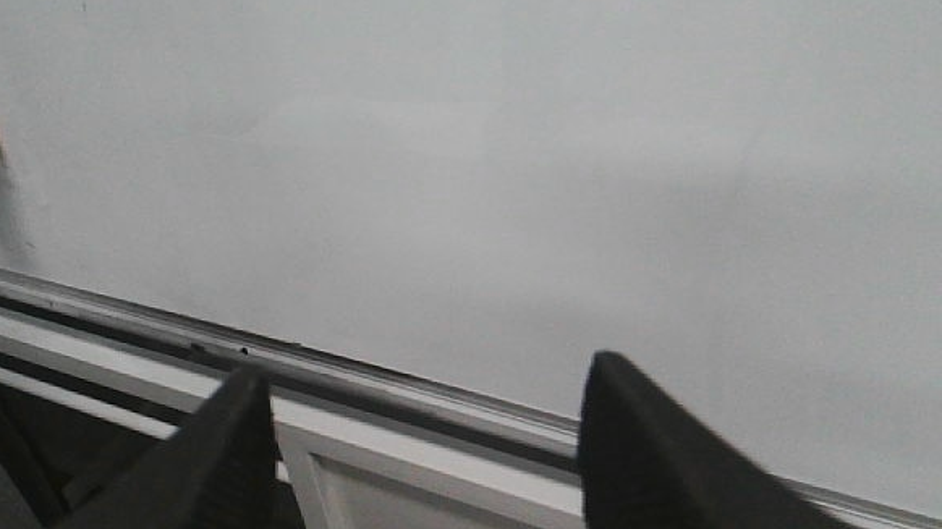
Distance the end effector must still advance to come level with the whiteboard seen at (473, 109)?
Roughly 14.8 centimetres.

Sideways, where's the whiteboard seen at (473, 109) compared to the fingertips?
It's 1.5 centimetres to the right.

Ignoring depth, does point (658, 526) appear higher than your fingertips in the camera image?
No.

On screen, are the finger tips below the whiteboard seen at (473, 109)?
Yes.

